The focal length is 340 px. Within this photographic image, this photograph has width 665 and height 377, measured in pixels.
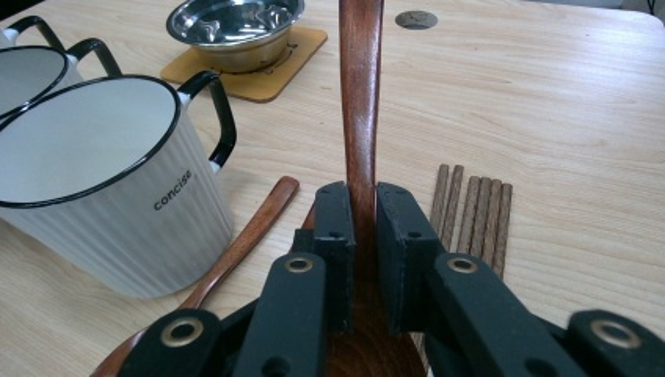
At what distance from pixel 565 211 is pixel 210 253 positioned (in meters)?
0.227

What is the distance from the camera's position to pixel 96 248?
5.85 inches

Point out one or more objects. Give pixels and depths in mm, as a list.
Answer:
- wooden spoon handle (358,95): 94 mm

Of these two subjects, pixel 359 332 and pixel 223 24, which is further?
pixel 223 24

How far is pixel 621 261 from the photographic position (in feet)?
0.653

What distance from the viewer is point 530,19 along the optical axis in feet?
1.264

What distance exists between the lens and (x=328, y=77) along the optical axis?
33.6 cm

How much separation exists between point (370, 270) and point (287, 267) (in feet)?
0.106

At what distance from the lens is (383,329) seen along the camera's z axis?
3.45 inches

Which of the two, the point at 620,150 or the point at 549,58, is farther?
the point at 549,58

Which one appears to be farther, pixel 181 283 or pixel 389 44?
pixel 389 44

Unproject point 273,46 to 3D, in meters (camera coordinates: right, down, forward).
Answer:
(-0.055, -0.135, 0.324)

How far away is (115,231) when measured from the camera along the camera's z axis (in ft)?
0.475

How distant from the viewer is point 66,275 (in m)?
0.217

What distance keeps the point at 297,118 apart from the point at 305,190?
3.26 inches

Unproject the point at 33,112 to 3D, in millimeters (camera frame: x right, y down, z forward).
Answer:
(-147, -38, 167)

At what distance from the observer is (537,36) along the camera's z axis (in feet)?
1.182

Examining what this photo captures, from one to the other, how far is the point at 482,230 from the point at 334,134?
13.6cm
